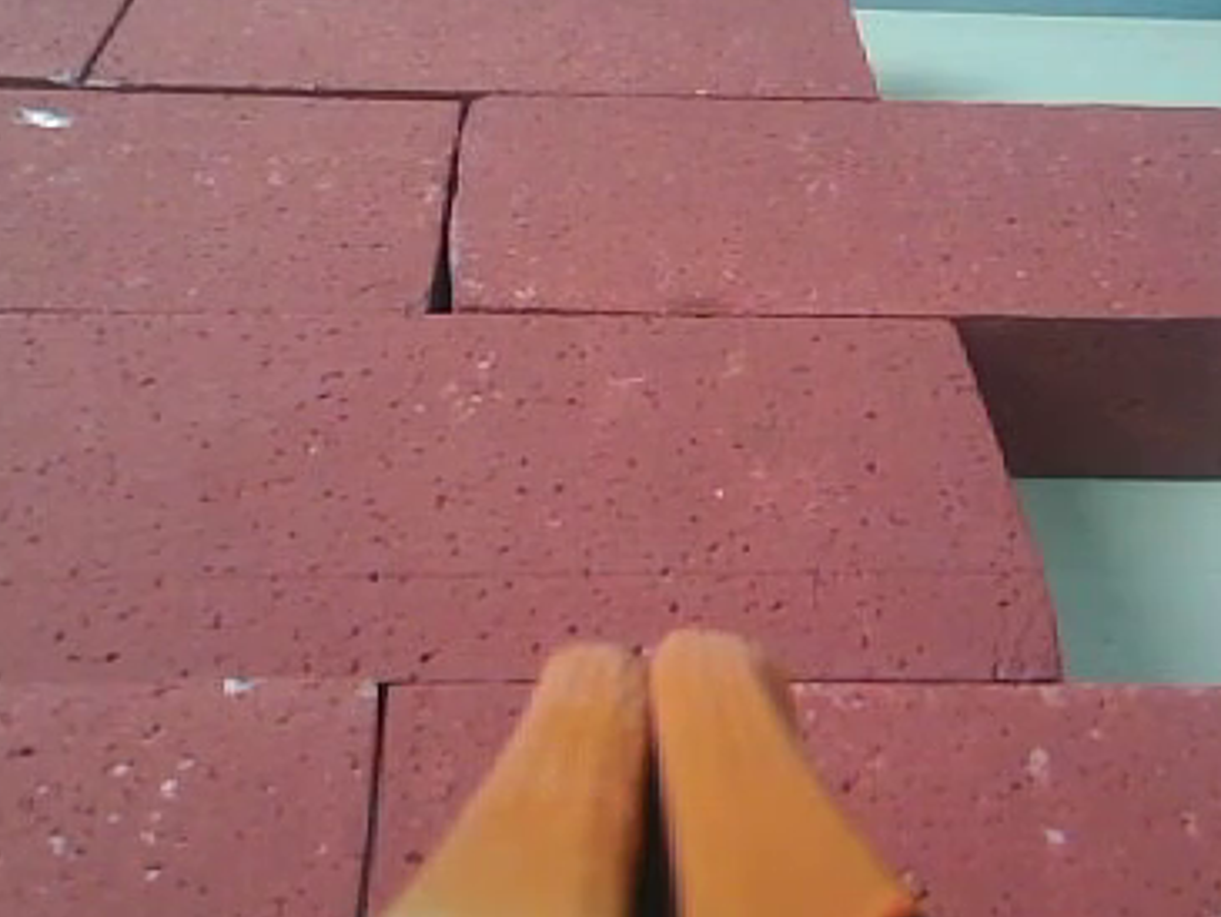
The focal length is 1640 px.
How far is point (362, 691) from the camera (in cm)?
28.9
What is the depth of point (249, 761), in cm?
27.6
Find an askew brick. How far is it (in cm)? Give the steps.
Pixel: (339, 18)
Edges: (130, 13), (855, 31)
Span in pixels = √((855 − 130)² + (31 − 13)²) = 725 px
Actual span ≈ 23.7 cm
Depth = focal length × actual span / span in pixels = 1640 × 23.7 / 725 = 53.6 cm
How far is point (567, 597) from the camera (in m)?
0.32
